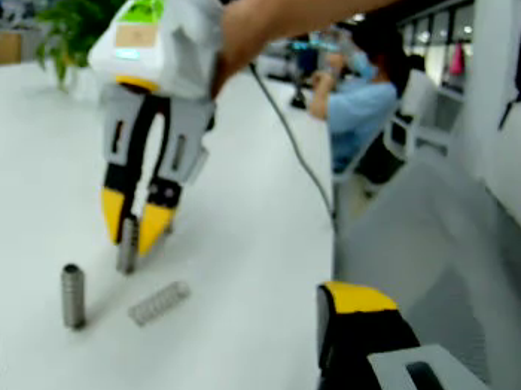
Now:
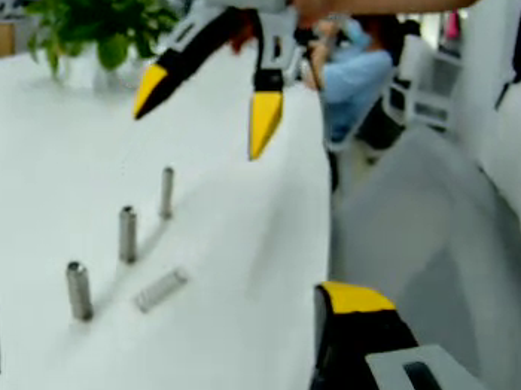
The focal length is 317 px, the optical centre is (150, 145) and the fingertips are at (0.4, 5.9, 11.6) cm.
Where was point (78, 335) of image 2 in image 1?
[72, 342]
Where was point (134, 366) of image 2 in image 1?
[129, 379]
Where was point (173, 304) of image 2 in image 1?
[172, 319]
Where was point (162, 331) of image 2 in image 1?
[161, 344]
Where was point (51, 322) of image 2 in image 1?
[45, 326]
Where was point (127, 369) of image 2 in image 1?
[121, 382]
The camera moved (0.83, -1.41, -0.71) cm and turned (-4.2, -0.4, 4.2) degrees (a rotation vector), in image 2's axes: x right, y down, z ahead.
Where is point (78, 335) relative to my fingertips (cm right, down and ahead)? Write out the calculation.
Same point in image 1: (72, 342)
Lens distortion: too large to triangulate
Depth by eye ≈ 19.9 cm
Right of the camera ≈ -5.4 cm
Down from the camera ≈ 14.0 cm
From the fingertips = (right, down, depth) − fingertips = (-5.4, 14.0, 19.9) − (0.4, 5.9, 11.6) = (-5.8, 8.1, 8.3) cm
Between the fingers? no
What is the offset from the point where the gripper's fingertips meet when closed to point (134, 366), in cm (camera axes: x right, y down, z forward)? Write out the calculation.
Same point in image 1: (129, 379)
Lens distortion: too large to triangulate
Depth by eye ≈ 17.9 cm
Right of the camera ≈ -1.1 cm
Down from the camera ≈ 15.2 cm
From the fingertips = (right, down, depth) − fingertips = (-1.1, 15.2, 17.9) − (0.4, 5.9, 11.6) = (-1.5, 9.3, 6.3) cm
Between the fingers? no
